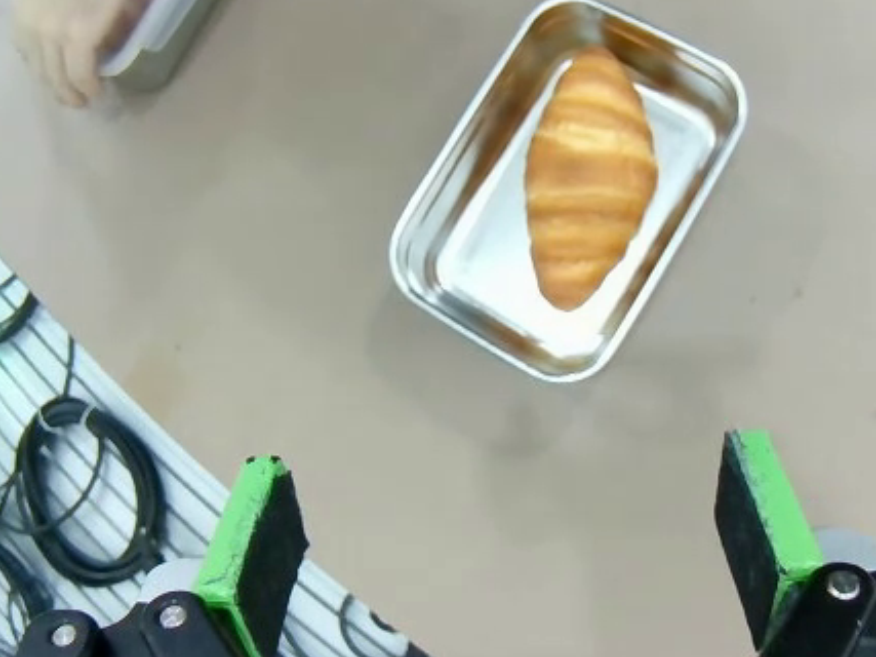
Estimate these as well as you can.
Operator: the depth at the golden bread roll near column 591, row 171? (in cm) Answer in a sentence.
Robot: Looking through the camera, the golden bread roll near column 591, row 171 is about 37.2 centimeters away.
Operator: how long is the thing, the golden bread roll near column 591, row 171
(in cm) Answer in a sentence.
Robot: The span of the golden bread roll near column 591, row 171 along its longest direction is 13.5 centimeters.
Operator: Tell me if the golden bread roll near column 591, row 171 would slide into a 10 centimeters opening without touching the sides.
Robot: Yes.
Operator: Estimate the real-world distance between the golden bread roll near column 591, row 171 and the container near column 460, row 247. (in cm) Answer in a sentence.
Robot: The segment joining the golden bread roll near column 591, row 171 and the container near column 460, row 247 has a length of 9.7 centimeters.
